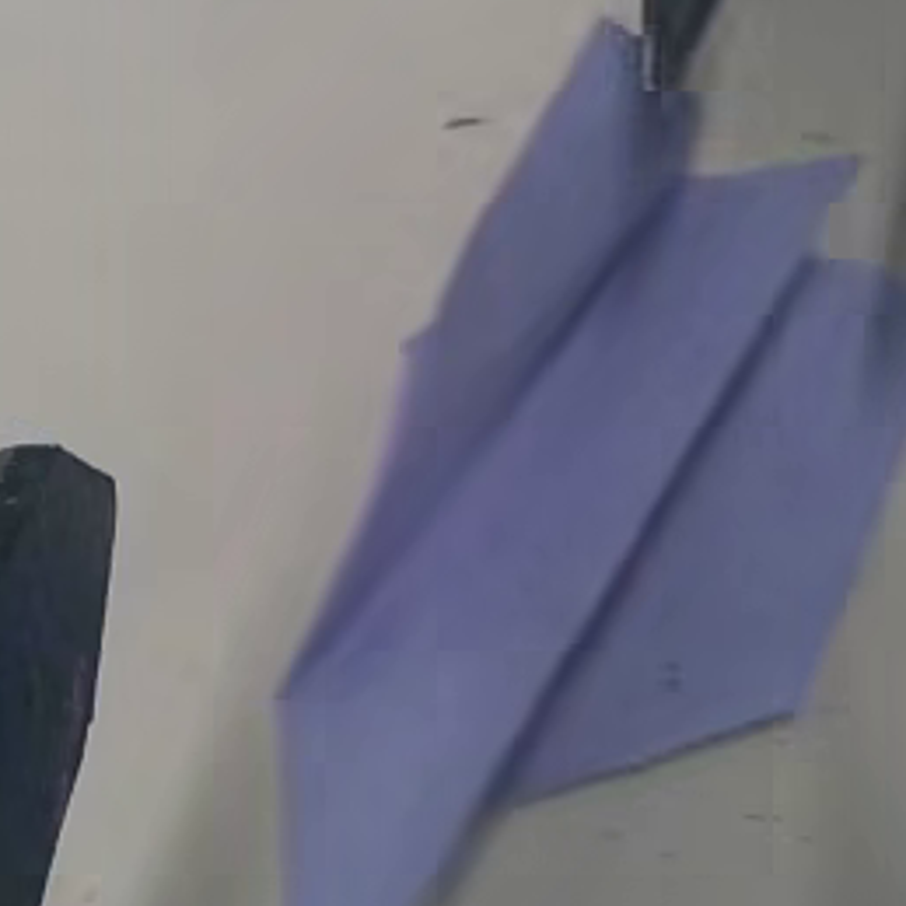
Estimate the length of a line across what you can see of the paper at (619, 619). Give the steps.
Physical size ~ 6.9 cm
Edges: (364, 514), (800, 695)
Size in pixels = sqrt((800 - 364)**2 + (695 - 514)**2) = 472 px
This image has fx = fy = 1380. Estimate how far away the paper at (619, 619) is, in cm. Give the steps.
Distance from the camera = focal length * physical size / size in pixels = 1380 * 6.9 / 472 = 20.2 cm
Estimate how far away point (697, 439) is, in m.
0.208
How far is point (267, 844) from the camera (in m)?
0.179
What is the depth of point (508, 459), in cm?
21.2
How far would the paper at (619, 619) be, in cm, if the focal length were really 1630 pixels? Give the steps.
Distance from the camera = focal length * physical size / size in pixels = 1630 * 6.9 / 472 = 23.8 cm
